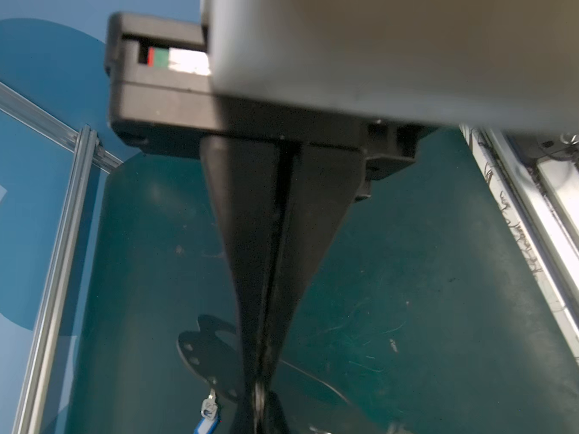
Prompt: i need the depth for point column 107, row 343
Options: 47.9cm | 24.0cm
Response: 47.9cm

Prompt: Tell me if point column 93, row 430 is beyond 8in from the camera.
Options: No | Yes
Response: Yes

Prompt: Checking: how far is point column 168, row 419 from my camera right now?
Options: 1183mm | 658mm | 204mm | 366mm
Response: 366mm

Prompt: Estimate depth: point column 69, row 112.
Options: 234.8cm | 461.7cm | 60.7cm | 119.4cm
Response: 60.7cm

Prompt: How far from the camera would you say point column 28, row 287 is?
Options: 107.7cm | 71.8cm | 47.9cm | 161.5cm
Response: 47.9cm

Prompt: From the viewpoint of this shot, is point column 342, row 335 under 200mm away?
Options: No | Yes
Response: No

